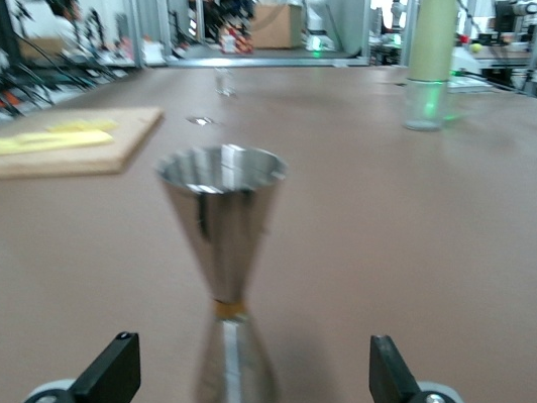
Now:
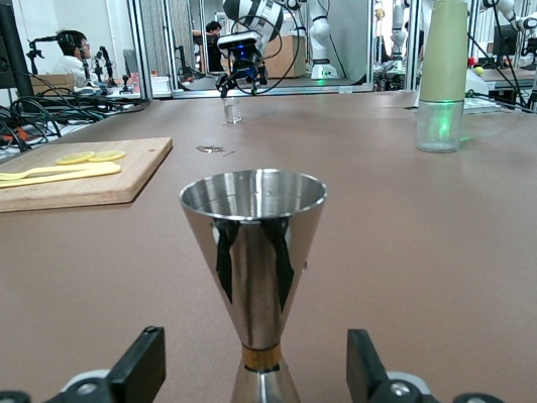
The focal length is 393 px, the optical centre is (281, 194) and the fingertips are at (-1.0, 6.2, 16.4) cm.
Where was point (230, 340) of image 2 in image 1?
[208, 298]
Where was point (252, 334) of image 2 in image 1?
[221, 289]
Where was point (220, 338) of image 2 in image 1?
[201, 298]
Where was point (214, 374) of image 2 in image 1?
[194, 327]
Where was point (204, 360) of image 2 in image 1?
[186, 315]
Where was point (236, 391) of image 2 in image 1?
[207, 338]
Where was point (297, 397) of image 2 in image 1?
[263, 346]
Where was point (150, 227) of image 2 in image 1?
[139, 196]
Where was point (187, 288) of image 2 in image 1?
[172, 252]
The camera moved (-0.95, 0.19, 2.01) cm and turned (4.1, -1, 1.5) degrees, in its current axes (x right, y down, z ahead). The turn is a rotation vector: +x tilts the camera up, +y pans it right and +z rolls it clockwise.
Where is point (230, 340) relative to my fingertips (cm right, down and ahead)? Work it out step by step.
Match in image 1: (208, 298)
Lens distortion: small, but the shift is too small to rely on once the turn is undone
Estimated depth ≈ 22.6 cm
Right of the camera = (x − centre x) × depth ÷ focal length = (230 − 281) × 22.6 ÷ 393 = -2.9 cm
Down from the camera = (y − centre y) × depth ÷ focal length = (340 − 194) × 22.6 ÷ 393 = 8.4 cm
From the fingertips = (right, down, depth) − fingertips = (-2.9, 8.4, 22.6) − (-1.0, 6.2, 16.4) = (-1.9, 2.2, 6.2) cm
Between the fingers? no
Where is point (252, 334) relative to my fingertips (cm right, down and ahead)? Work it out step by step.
Match in image 1: (221, 289)
Lens distortion: small
Corrected for the turn = (221, 289) rotated by (-4.1, 1, -1.5) degrees = (230, 321)
Disparity in x = 230 − 252 = -22 px
Pixels from centre = 230 − 281 = -51 px
Depth = (focal length × move right − pixels from centre × move ahead) ÷ disparity = (393 × (-0.95) − (-51) × 2.01) ÷ (-22) = (-373.35 − (-102.51)) ÷ (-22) = -270.84 ÷ (-22) = 12.3 cm
Right of the camera = (x − centre x) × depth ÷ focal length = (252 − 281) × 12.3 ÷ 393 = -0.9 cm
Down from the camera = (y − centre y) × depth ÷ focal length = (334 − 194) × 12.3 ÷ 393 = 4.4 cm
From the fingertips = (right, down, depth) − fingertips = (-0.9, 4.4, 12.3) − (-1.0, 6.2, 16.4) = (0.1, -1.8, -4.1) cm
Between the fingers? no
